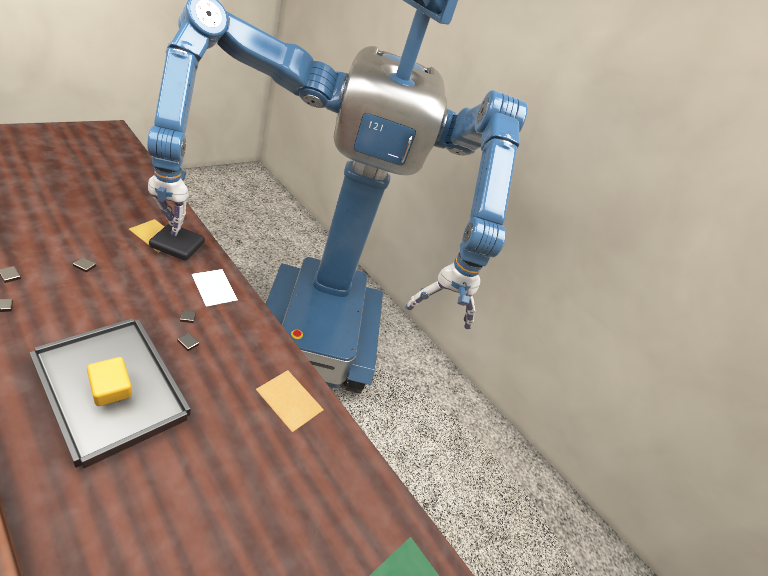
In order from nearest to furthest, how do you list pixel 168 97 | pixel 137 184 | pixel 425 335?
pixel 168 97, pixel 137 184, pixel 425 335

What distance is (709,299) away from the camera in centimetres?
139.4

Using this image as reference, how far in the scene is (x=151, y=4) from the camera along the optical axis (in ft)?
6.892

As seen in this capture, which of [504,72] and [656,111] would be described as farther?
[504,72]

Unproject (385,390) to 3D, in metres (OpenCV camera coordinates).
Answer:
(0.007, 0.476, 2.048)

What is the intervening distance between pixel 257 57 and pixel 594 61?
106.8cm

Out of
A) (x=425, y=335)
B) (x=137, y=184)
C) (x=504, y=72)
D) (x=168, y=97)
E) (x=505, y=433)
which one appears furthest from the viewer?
(x=425, y=335)

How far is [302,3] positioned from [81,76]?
3.806 feet

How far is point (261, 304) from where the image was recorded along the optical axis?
115.7cm

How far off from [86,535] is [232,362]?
39.9cm

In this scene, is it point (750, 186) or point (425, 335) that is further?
point (425, 335)

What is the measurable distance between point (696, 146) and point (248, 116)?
2.455m

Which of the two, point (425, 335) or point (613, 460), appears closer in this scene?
point (613, 460)

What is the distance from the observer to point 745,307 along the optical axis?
1.333 meters

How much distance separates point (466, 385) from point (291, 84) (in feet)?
5.257

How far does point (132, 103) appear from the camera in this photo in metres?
2.339

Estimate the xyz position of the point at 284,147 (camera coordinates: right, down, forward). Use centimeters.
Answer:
(-64.5, -91.1, 286.3)

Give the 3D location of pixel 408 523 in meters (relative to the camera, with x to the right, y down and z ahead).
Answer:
(0.048, 0.464, 0.869)

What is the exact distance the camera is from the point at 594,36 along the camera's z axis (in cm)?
142.0

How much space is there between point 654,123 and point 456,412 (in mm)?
1400

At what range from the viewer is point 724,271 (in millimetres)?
1345

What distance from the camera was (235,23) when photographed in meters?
1.083

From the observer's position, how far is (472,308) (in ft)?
3.347
